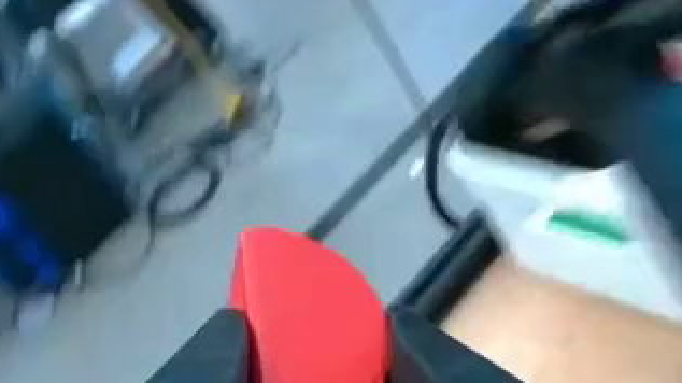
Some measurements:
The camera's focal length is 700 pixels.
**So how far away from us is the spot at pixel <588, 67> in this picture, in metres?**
0.203 m

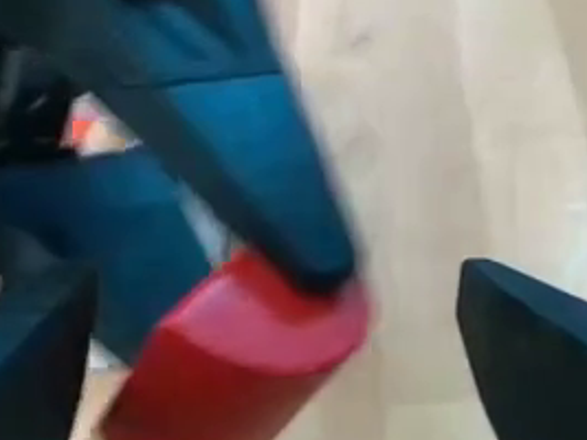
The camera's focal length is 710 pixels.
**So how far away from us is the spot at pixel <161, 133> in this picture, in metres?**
0.099 m

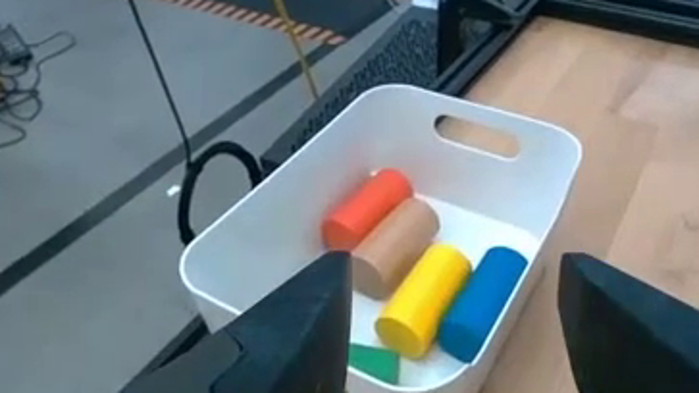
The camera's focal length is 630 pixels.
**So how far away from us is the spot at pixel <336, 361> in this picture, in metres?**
0.092 m

